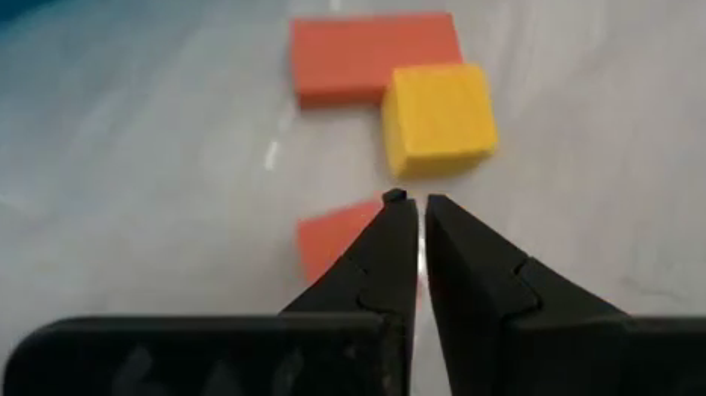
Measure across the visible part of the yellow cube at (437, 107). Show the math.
Real span ≈ 3.8 cm
Opposite edges: (433, 66), (444, 176)
Span in pixels = √((444 − 433)² + (176 − 66)²) = 111 px
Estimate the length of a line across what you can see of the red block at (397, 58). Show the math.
Real span ≈ 6.0 cm
Opposite edges: (292, 63), (460, 56)
Span in pixels = √((460 − 292)² + (63 − 56)²) = 168 px
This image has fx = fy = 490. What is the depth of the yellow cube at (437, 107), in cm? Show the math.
Distance = focal length × real span ÷ span in pixels = 490 × 3.8 ÷ 111 = 16.8 cm
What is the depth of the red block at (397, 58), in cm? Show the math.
Distance = focal length × real span ÷ span in pixels = 490 × 6.0 ÷ 168 = 17.5 cm
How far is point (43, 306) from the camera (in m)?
0.151
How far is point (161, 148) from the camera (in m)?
0.171
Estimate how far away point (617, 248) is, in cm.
18.1
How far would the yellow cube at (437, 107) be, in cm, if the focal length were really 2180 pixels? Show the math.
Distance = focal length × real span ÷ span in pixels = 2180 × 3.8 ÷ 111 = 74.6 cm
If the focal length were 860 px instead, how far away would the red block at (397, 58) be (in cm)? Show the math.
Distance = focal length × real span ÷ span in pixels = 860 × 6.0 ÷ 168 = 30.7 cm
